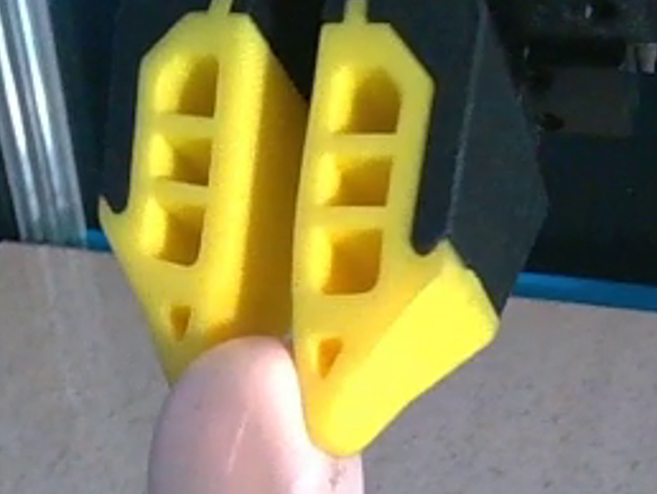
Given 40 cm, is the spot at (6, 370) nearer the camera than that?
no
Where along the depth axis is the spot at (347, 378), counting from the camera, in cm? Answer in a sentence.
I'd estimate 14.8 cm.
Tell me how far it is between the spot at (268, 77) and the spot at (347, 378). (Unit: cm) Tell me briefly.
Estimated: 5.1 cm.
